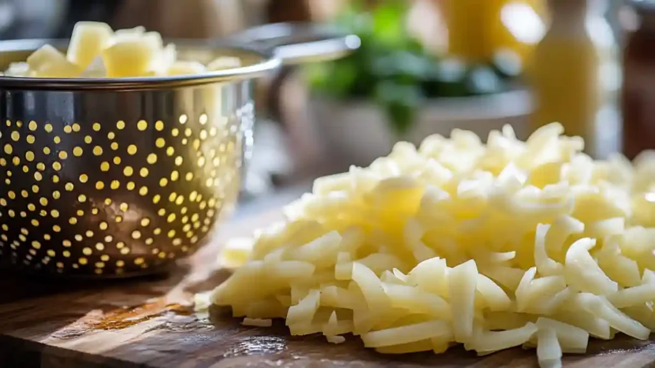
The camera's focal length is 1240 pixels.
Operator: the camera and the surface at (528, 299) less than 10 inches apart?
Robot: no
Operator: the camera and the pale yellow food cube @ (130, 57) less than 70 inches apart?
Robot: yes
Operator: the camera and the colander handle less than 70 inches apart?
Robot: yes
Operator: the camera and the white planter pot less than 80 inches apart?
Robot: yes
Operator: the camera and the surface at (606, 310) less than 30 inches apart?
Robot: yes
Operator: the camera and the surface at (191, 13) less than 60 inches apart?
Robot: yes
